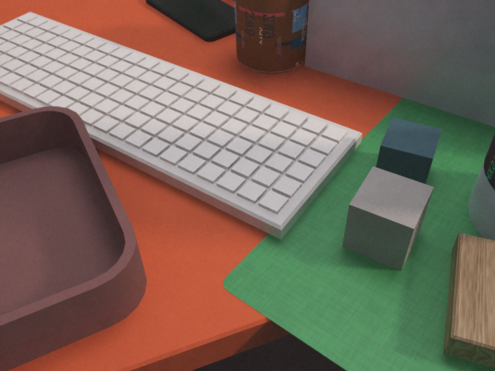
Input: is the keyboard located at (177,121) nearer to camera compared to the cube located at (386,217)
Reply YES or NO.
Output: NO
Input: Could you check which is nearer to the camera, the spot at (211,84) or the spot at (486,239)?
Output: The spot at (486,239) is the nearer one.
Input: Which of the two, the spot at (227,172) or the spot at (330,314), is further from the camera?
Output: I'd go with the spot at (227,172).
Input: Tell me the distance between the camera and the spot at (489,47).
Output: Roughly 416 mm.
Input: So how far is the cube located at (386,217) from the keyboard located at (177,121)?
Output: Roughly 205 mm.
